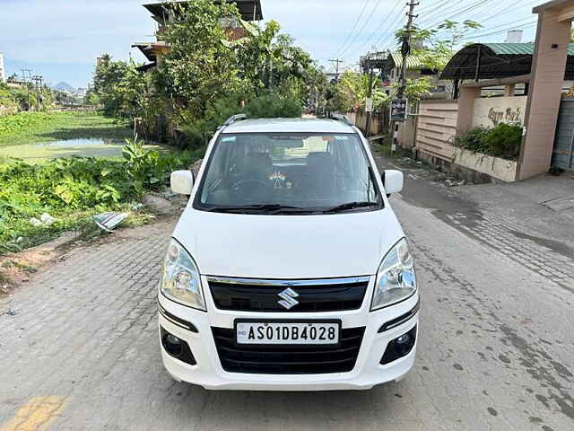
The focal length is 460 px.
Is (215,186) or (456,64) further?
(456,64)

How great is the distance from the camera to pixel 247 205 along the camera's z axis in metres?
3.41

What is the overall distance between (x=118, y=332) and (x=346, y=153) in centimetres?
252

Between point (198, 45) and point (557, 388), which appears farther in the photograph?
point (198, 45)

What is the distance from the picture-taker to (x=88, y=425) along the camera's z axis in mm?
2783

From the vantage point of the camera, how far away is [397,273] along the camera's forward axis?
281 cm

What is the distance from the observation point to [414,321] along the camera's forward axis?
284cm

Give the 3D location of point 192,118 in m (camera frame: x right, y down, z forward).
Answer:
(-4.40, -4.52, 21.45)

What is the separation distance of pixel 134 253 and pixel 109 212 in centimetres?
220

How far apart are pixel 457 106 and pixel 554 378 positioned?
1357cm

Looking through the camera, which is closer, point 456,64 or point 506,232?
point 506,232

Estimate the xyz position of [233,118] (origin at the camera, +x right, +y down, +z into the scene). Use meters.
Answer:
(-0.56, -1.01, 4.84)

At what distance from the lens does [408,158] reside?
20.7 metres

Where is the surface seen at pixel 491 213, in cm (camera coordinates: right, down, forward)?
(419, -5, 943)

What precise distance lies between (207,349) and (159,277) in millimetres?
3082

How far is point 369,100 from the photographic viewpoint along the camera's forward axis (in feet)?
90.0

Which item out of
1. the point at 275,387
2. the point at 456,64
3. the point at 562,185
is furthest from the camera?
the point at 456,64

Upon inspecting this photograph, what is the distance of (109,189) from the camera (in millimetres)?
10094

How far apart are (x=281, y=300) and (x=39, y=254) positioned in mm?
5064

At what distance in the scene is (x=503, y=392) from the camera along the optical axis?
10.3 ft

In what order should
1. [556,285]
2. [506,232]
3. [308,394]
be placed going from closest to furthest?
[308,394] < [556,285] < [506,232]

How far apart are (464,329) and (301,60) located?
72.5ft

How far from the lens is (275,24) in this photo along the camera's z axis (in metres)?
22.0
